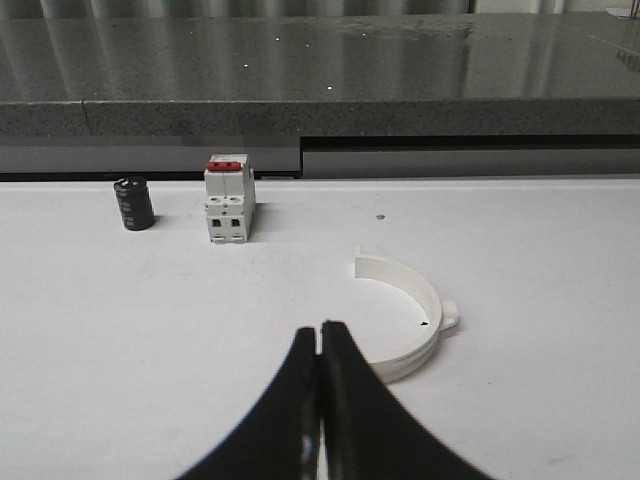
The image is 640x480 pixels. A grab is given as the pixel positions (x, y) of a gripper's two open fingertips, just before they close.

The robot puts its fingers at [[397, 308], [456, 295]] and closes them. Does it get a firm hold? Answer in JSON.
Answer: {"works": true}

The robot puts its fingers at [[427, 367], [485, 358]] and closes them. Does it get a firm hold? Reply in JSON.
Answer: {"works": false, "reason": "finger_hits_object"}

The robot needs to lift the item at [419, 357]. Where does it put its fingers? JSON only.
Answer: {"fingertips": [[413, 311], [466, 309]]}

